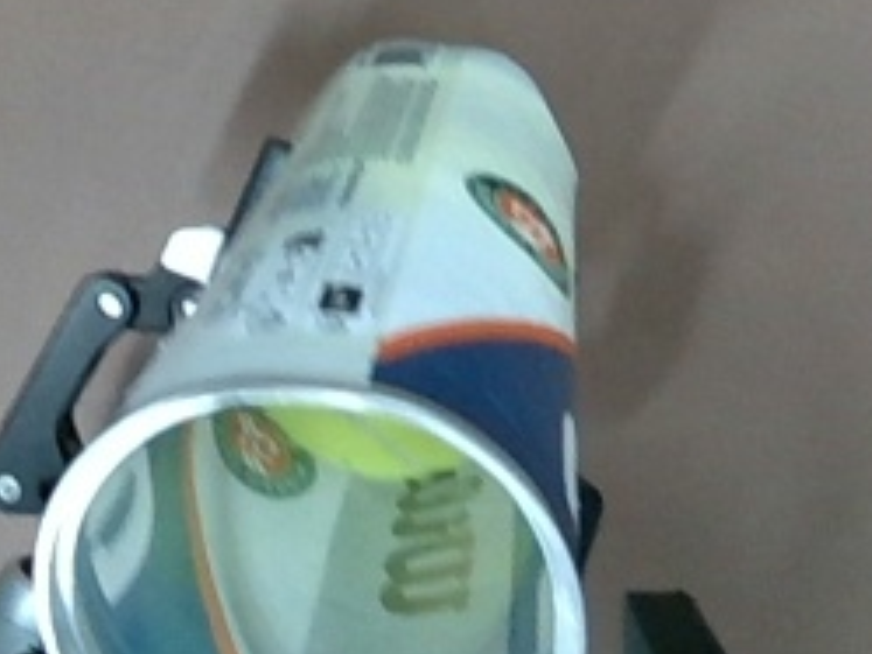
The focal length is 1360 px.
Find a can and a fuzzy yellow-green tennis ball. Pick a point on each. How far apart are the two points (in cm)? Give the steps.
Can: pixel (313, 613), depth ≈ 22.2 cm
Fuzzy yellow-green tennis ball: pixel (365, 445), depth ≈ 23.7 cm
Difference across the image ≈ 2.6 cm
Depth difference = 23.7 - 22.2 = 1.5 cm
Straight-line distance = √(difference across the image² + depth difference²) = √(2.6² + 1.5²) = 3.0 cm
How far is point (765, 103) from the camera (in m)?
0.36
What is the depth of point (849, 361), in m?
0.37
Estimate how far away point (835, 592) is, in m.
0.39
